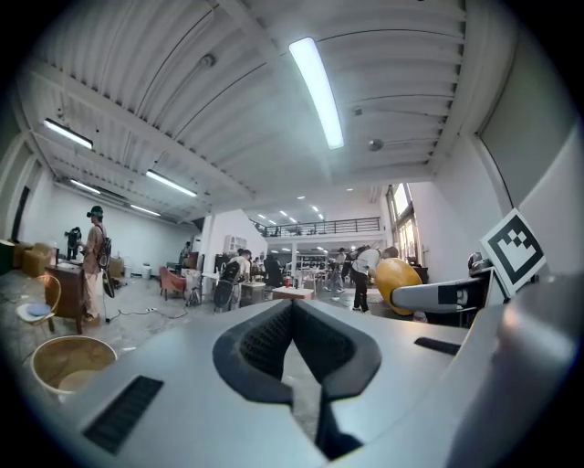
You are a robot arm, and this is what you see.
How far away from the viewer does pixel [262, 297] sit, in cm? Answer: 291.6 cm or so.
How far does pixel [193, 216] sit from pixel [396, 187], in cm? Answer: Straight line: 850.5 cm.
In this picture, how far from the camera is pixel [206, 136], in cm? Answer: Around 163.7 cm.
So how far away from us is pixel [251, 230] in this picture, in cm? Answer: Around 618.5 cm.
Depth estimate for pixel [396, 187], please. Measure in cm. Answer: Around 520.0 cm.
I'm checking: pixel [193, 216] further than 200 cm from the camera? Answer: Yes
